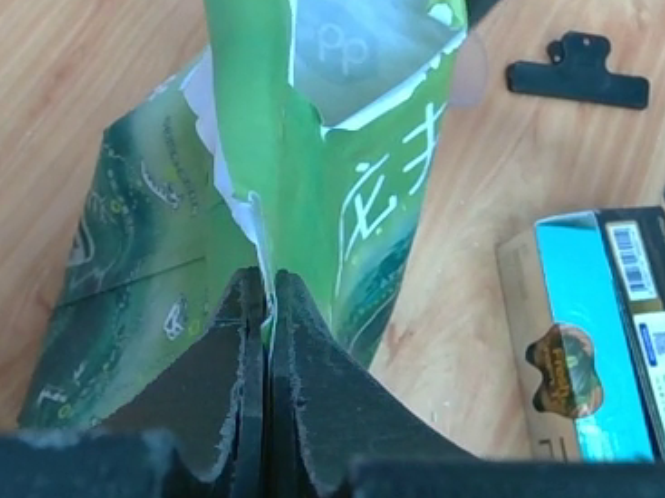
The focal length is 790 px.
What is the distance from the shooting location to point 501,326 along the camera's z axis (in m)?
0.464

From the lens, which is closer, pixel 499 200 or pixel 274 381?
pixel 274 381

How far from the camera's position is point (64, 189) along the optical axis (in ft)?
1.360

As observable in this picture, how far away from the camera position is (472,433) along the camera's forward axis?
0.440m

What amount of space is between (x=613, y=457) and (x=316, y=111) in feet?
0.959

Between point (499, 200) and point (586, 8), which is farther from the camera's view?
point (586, 8)

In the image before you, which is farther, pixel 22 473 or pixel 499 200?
pixel 499 200

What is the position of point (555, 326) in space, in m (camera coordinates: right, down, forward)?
(0.115, 0.040, 0.421)

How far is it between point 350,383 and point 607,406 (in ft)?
1.157

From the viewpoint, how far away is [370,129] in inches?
8.48

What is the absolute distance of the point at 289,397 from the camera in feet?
0.294

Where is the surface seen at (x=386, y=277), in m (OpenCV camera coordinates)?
(0.020, 0.010, 0.295)

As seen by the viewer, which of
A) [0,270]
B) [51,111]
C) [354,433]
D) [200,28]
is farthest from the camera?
[200,28]

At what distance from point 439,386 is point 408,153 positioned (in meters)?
0.230

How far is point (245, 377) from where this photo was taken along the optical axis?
0.313ft

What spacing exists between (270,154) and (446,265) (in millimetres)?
327

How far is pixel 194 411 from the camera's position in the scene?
0.273 ft

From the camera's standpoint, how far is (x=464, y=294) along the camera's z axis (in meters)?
0.463

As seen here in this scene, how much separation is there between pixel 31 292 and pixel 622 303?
1.037 feet

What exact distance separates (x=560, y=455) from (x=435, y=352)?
8.2 centimetres

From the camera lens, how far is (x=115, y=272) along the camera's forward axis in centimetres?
30.4

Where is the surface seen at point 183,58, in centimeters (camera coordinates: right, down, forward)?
(-8.9, -11.4, 45.7)

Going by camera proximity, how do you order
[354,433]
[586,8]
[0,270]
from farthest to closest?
[586,8], [0,270], [354,433]
